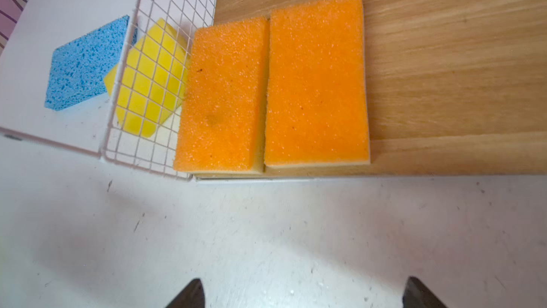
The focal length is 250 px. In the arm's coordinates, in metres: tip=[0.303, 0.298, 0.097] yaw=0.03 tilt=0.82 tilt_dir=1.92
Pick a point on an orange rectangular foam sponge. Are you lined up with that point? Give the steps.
Orange rectangular foam sponge: at (318, 127)
Going straight down, the gripper lands at: (337, 264)
Offset right in the picture: about -0.002 m
Offset up in the picture: about 0.080 m
Picture right, in the arm's axes = (cos(yaw), sin(yaw)) = (cos(0.03), sin(0.03)) = (1.000, 0.030)
Picture up, in the arm's axes = (-sin(yaw), cos(yaw)) = (-0.030, 1.000)
Move = offset right * picture right + offset up * picture up = -0.002 * (1.000, 0.030) + 0.080 * (-0.030, 1.000) = (-0.004, 0.080) m
New position = tip + move = (0.303, 0.298) + (-0.004, 0.080) = (0.299, 0.378) m
Length of the move = sqrt((-0.004)^2 + 0.080^2) = 0.080 m
Lined up (within 0.02 m)? 0.080 >= 0.02, so no
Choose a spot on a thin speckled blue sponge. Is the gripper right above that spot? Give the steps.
Thin speckled blue sponge: at (85, 59)
Going straight down, the gripper lands at: (337, 264)
Offset right in the picture: about -0.276 m
Offset up in the picture: about 0.200 m
Picture right, in the arm's axes = (cos(yaw), sin(yaw)) = (cos(0.03), sin(0.03)) = (1.000, 0.030)
Picture up, in the arm's axes = (-sin(yaw), cos(yaw)) = (-0.030, 1.000)
Move = offset right * picture right + offset up * picture up = -0.276 * (1.000, 0.030) + 0.200 * (-0.030, 1.000) = (-0.282, 0.192) m
New position = tip + move = (0.303, 0.298) + (-0.282, 0.192) = (0.021, 0.490) m
Length of the move = sqrt((-0.282)^2 + 0.192^2) = 0.341 m
Lined up (within 0.02 m)? 0.341 >= 0.02, so no
